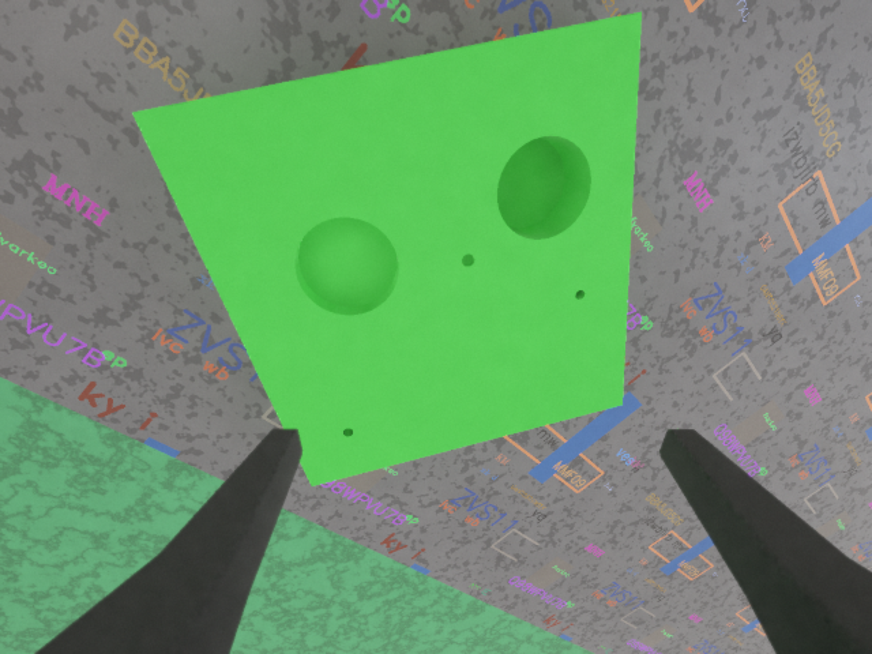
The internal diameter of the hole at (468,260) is 0.2in.
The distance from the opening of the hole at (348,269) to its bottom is 0.4in.
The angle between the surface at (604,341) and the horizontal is 0 deg.
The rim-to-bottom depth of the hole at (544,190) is 0.9in.
